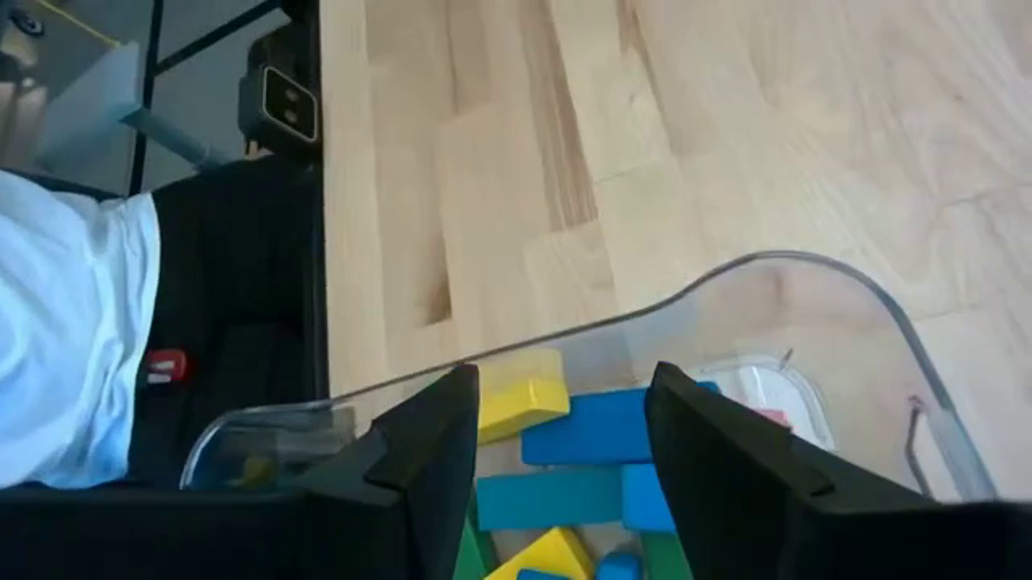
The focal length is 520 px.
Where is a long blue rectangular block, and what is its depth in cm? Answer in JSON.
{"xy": [553, 498], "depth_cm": 23.3}
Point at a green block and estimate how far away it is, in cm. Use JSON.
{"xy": [661, 545], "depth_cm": 21.0}
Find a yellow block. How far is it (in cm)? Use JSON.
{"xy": [557, 556], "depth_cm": 22.4}
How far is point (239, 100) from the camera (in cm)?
34.6
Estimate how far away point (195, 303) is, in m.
0.640
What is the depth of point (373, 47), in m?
0.387
